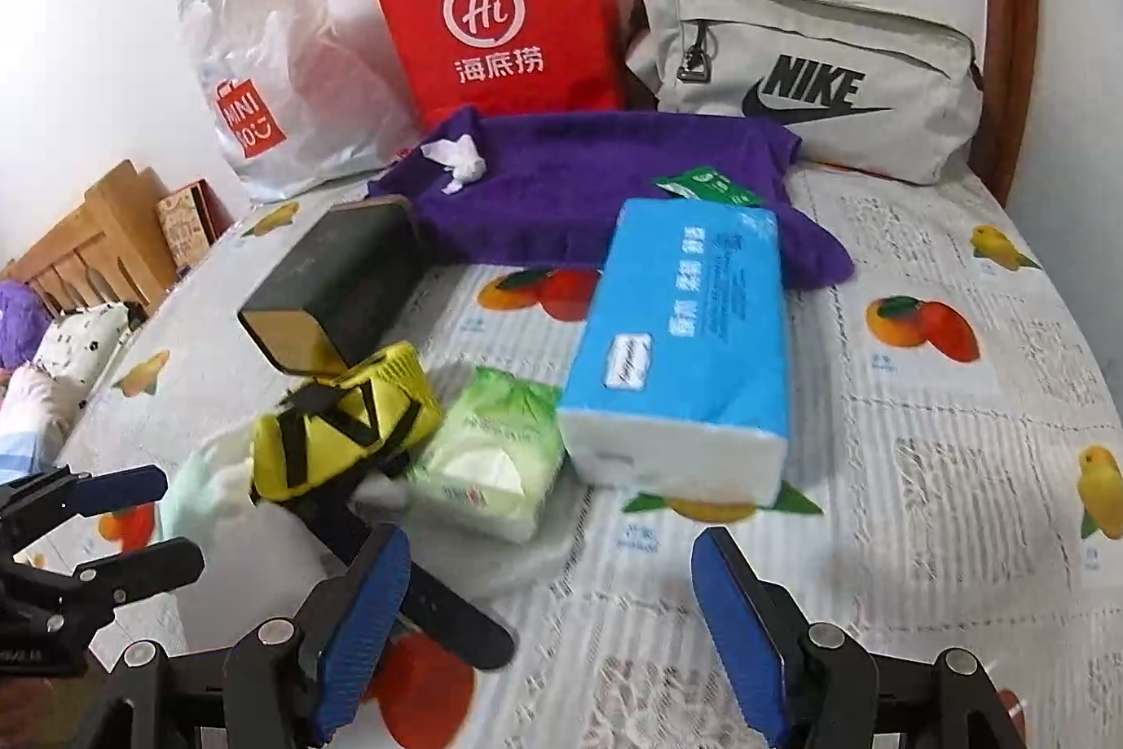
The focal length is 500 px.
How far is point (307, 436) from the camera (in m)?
0.243
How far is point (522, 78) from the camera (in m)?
0.445
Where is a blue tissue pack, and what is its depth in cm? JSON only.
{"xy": [689, 355], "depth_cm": 18.7}
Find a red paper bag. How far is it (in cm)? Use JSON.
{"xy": [501, 13], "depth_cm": 38.7}
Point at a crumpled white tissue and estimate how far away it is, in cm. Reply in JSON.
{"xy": [455, 159], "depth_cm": 45.1}
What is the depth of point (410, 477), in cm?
20.3
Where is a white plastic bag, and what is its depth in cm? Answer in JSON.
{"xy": [271, 68], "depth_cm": 37.6}
